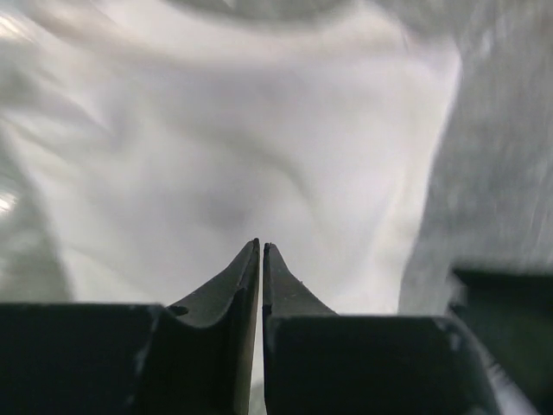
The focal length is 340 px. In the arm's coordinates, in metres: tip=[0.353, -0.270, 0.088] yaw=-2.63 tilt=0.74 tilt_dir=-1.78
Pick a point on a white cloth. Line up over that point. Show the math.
White cloth: at (177, 134)
Where the gripper would land: (204, 201)
Offset right in the picture ~ -0.013 m
Offset up in the picture ~ 0.042 m
Picture right, in the arm's axes = (cos(yaw), sin(yaw)) = (cos(-2.63), sin(-2.63)) = (-0.872, -0.490)
Picture up, in the arm's axes = (-sin(yaw), cos(yaw)) = (0.490, -0.872)
Move = offset right * picture right + offset up * picture up = -0.013 * (-0.872, -0.490) + 0.042 * (0.490, -0.872) = (0.032, -0.030) m
Target = tip + move = (0.353, -0.270) + (0.032, -0.030) = (0.385, -0.300) m
Length of the move = sqrt(0.032**2 + (-0.030)**2) = 0.044 m
Already lined up (within 0.02 m)? 0.044 >= 0.02, so no
